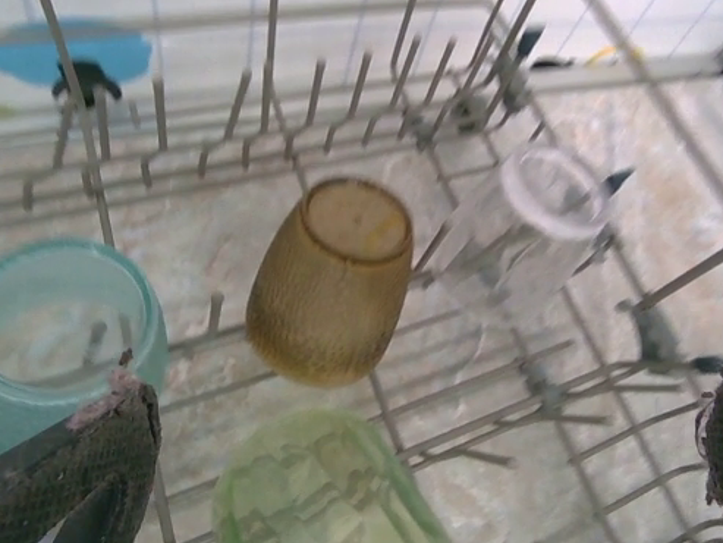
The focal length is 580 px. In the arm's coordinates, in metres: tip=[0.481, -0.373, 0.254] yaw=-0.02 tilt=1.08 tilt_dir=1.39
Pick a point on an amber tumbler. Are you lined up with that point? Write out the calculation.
Amber tumbler: at (332, 281)
Where the gripper would land if lowered straight down: (294, 528)
Error right in the picture ≈ -0.007 m, ignoring height (the point only appears right of the landing spot because of the viewpoint)
Error up in the picture ≈ 0.079 m
Picture right, in the arm's axes = (cos(yaw), sin(yaw)) = (cos(-0.02), sin(-0.02)) = (1.000, -0.020)
Picture up, in the arm's axes = (-sin(yaw), cos(yaw)) = (0.020, 1.000)
Move = error right · picture right + error up · picture up = -0.007 · (1.000, -0.020) + 0.079 · (0.020, 1.000) = (-0.005, 0.079) m
Target = tip + move = (0.481, -0.373) + (-0.005, 0.079) = (0.476, -0.294) m
Length of the move = √((-0.005)² + 0.079²) = 0.079 m
Lined up (within 0.02 m)? 0.079 ≥ 0.02, so no
